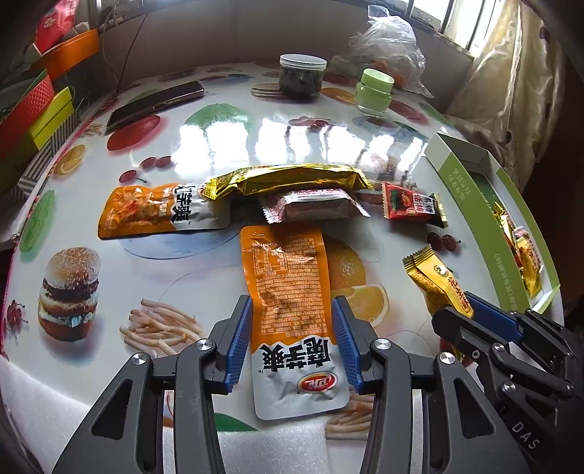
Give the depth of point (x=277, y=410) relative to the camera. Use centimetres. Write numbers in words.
ten centimetres
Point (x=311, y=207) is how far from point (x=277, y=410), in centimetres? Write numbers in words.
thirteen centimetres
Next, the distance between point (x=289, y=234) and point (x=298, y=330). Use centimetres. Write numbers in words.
six centimetres
